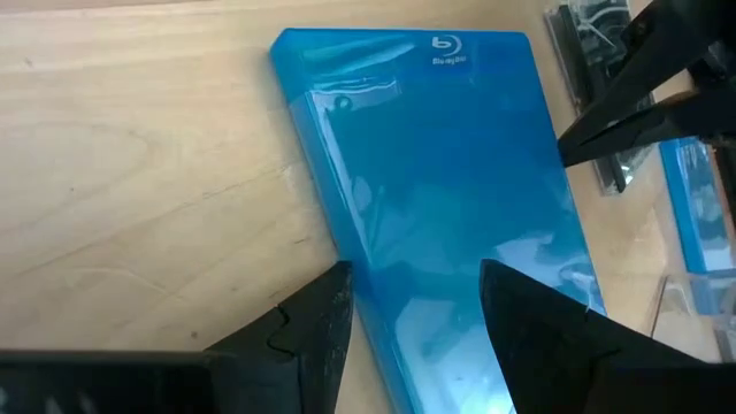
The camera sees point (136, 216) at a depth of 0.081 meters.
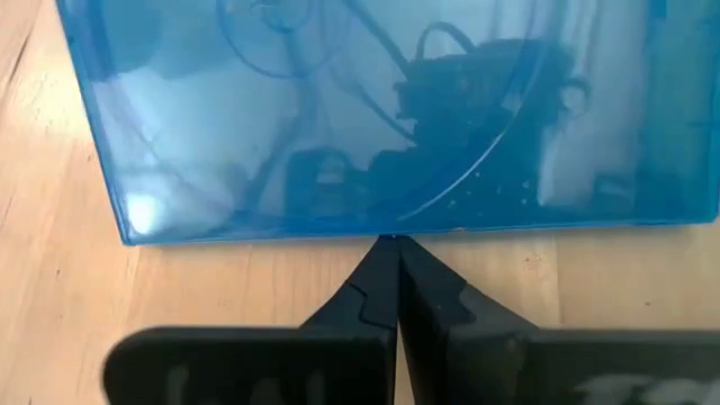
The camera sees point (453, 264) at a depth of 0.092 meters.
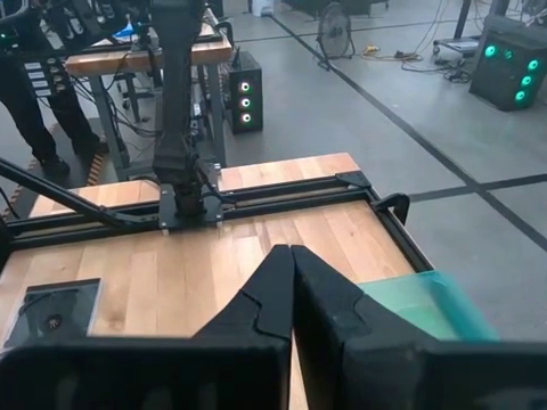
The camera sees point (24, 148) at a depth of 2.596 meters.
